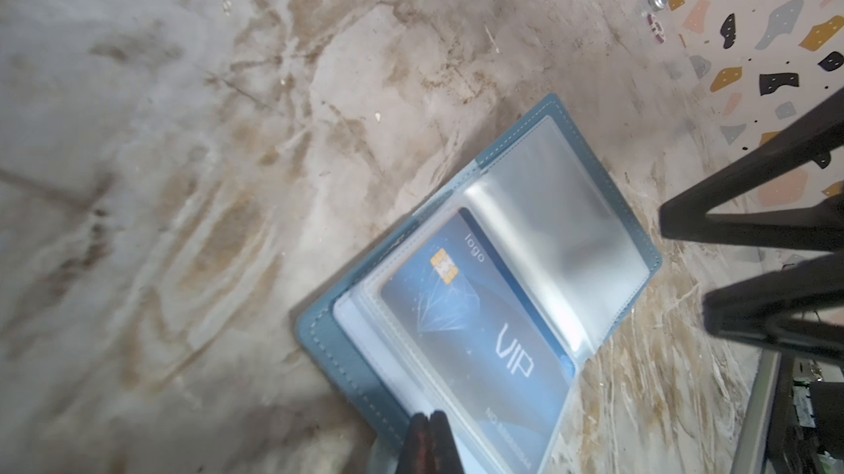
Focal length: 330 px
What's the fingertip-to-target distance if the target is the card located at column 476, row 335?
a) 15.3 centimeters
b) 32.6 centimeters
c) 7.2 centimeters
d) 3.4 centimeters
Answer: d
